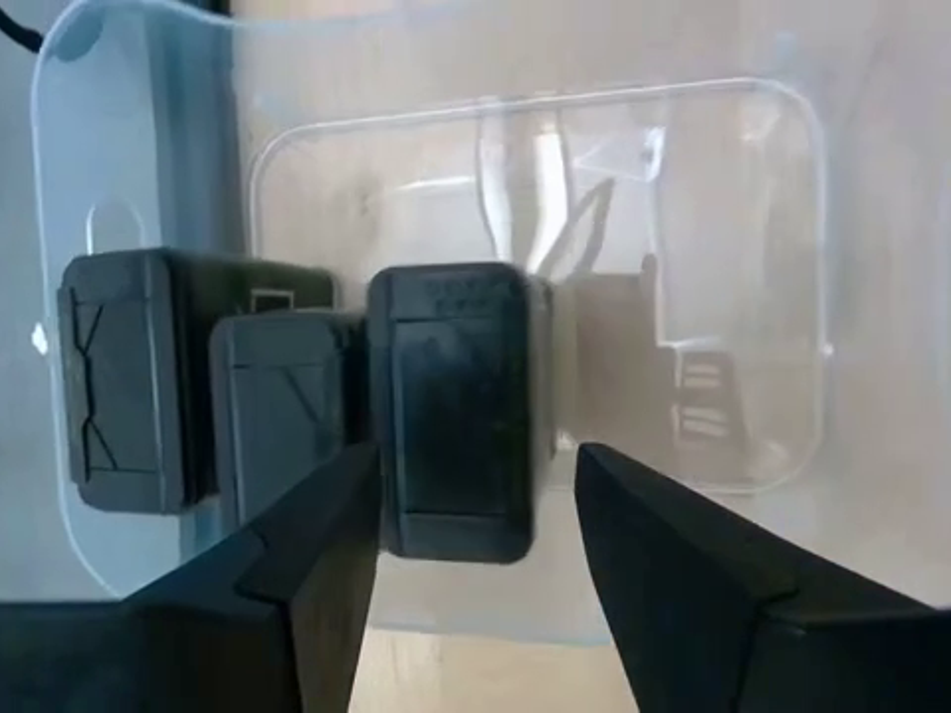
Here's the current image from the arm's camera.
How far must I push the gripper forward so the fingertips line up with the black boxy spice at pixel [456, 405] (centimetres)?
1.0 centimetres
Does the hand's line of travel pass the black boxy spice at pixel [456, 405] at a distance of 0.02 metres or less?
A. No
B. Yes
B.
